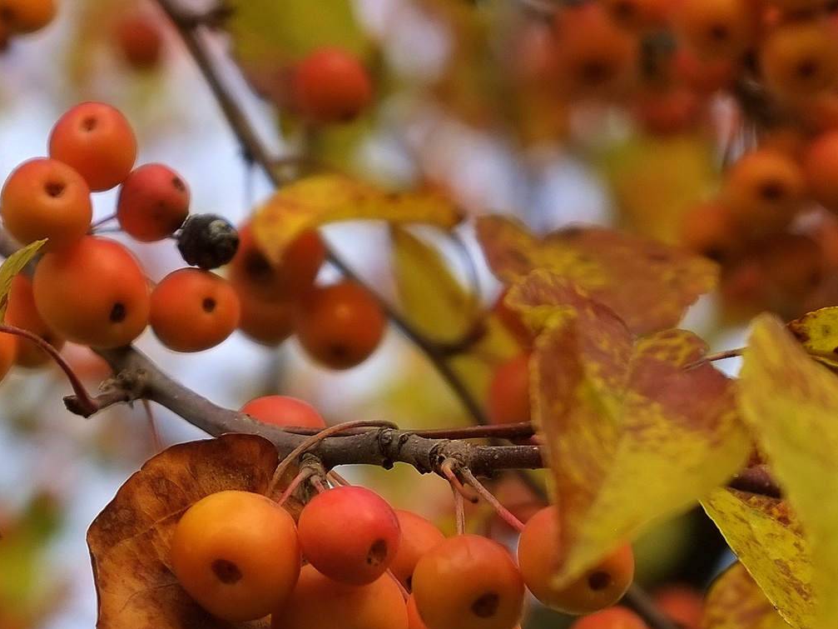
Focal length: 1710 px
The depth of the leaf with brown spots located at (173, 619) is 15.5 cm.
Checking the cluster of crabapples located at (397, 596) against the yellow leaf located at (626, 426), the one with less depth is the yellow leaf.
